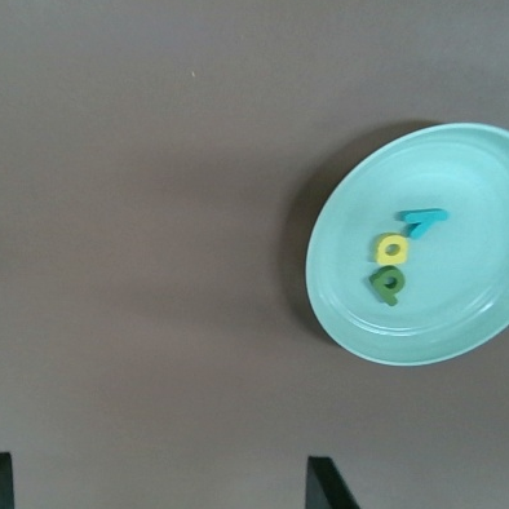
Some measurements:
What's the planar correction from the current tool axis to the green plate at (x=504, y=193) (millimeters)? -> right 249 mm, up 104 mm
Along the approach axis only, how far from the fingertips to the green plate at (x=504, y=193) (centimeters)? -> 23 cm
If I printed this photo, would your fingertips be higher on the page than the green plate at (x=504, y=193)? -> no
